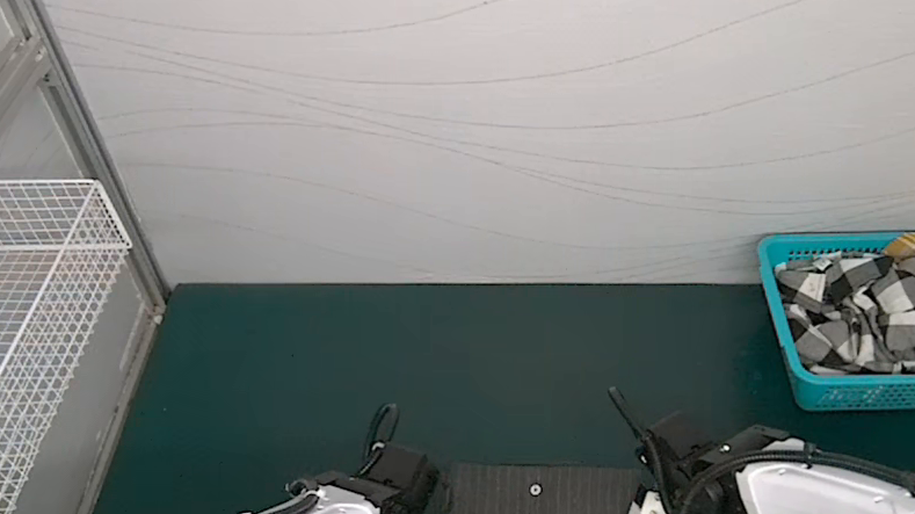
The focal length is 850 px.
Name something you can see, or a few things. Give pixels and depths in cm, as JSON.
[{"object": "black white checkered shirt", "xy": [849, 310], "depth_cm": 112.0}]
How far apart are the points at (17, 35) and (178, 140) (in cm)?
19.9
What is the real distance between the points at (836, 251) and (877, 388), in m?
0.23
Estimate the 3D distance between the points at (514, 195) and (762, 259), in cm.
34.8
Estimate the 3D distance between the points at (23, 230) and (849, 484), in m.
0.78
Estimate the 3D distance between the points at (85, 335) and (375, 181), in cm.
47.8
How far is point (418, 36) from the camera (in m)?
0.98
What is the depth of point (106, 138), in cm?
107.7
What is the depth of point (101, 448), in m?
1.13
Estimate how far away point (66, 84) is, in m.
1.00
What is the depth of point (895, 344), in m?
1.06
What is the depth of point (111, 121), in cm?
105.8
